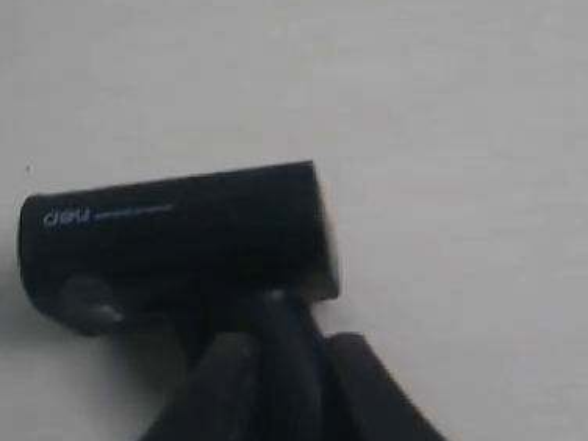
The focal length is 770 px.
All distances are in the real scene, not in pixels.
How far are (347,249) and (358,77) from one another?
0.258ft

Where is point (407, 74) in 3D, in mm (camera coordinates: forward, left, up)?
(311, -46, 60)

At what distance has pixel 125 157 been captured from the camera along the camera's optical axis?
317 mm

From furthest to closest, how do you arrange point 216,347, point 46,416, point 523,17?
point 523,17, point 46,416, point 216,347

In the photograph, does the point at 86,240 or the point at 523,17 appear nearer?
the point at 86,240

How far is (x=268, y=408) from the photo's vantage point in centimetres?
21.5

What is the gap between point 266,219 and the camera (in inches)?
8.82

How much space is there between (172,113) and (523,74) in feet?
0.471

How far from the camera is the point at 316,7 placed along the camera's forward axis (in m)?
0.337

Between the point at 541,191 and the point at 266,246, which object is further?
the point at 541,191

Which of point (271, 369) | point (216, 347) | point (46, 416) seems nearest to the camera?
point (216, 347)

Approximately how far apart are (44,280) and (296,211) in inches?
3.06

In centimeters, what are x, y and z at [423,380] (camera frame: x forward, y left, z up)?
(25.2, -4.1, -5.1)

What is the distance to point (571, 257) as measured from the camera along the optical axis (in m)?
0.263

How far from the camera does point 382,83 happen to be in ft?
1.020

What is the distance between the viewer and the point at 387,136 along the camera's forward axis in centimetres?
29.8

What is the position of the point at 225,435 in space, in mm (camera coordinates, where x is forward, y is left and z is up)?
(87, 8, -24)

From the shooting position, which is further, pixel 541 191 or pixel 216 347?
pixel 541 191

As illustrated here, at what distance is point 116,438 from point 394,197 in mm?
128

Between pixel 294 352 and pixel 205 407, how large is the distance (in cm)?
13.1

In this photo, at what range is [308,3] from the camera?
13.35 inches

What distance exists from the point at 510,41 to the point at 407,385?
0.482ft

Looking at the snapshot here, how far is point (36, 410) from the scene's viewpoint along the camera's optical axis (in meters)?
0.272
